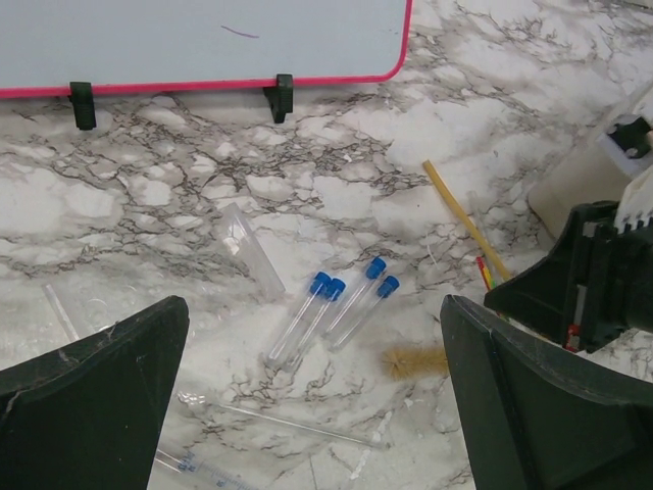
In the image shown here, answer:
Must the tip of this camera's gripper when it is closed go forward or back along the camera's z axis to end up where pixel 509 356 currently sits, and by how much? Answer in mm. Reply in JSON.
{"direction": "back", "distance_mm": 56}

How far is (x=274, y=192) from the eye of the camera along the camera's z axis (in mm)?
375

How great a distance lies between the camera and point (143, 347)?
0.371 ft

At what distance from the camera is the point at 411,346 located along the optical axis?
0.378 m

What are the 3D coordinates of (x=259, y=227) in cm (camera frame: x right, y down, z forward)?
(-5.4, -1.4, 36.1)

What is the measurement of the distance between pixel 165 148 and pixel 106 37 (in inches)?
3.32

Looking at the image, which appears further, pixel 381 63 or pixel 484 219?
pixel 484 219

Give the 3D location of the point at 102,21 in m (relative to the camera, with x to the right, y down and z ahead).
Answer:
(-0.151, -0.150, 0.301)

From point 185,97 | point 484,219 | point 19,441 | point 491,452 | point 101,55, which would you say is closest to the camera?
point 19,441

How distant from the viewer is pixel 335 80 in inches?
15.30

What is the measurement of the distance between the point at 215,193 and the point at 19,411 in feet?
0.978

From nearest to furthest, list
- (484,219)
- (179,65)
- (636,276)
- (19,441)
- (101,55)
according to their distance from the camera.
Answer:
(19,441) → (636,276) → (101,55) → (179,65) → (484,219)

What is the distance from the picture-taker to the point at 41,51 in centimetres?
29.5

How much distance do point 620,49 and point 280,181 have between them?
0.605 meters

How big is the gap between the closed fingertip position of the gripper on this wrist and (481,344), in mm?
58

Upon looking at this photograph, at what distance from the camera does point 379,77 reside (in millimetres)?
404

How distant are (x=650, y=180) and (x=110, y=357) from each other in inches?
11.89

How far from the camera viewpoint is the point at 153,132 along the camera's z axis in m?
0.353

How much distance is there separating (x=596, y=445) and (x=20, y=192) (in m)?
0.355

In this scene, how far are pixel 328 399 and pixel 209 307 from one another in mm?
114

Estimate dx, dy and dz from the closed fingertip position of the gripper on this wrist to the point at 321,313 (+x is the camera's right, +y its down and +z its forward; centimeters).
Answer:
(0.0, 3.5, 20.8)

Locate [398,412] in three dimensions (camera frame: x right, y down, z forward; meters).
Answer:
(0.059, 0.137, 0.357)

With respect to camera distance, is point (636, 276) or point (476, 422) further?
point (636, 276)

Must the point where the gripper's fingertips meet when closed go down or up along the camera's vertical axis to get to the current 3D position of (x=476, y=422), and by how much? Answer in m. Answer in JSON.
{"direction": "down", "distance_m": 0.026}

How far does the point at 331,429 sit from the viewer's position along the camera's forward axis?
33.4 cm

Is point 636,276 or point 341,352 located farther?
point 341,352

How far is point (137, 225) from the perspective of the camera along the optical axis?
12.88 inches
